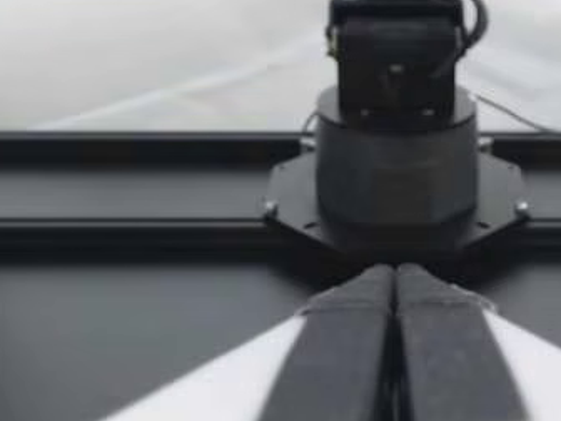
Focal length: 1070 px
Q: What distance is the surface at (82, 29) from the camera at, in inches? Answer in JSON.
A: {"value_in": 44.3}
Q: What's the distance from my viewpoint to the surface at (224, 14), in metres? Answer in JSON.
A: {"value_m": 1.131}
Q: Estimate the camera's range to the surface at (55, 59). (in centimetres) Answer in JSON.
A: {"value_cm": 112.9}
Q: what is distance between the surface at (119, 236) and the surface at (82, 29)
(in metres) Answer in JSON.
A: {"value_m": 0.387}
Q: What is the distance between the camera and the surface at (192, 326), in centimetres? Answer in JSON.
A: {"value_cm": 70.5}
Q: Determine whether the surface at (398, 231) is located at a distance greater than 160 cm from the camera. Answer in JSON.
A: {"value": false}
